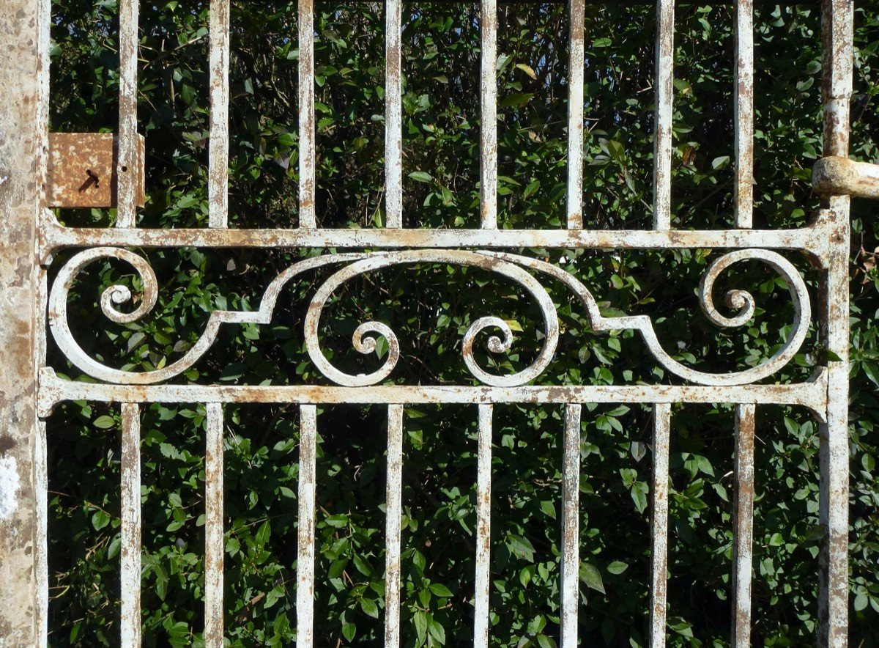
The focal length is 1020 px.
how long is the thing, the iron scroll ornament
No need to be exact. I'd put the iron scroll ornament at 0.9 meters.
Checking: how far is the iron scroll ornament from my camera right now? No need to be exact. Its depth is about 1.2 meters.
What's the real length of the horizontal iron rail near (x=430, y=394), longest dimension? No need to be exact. Roughly 0.9 meters.
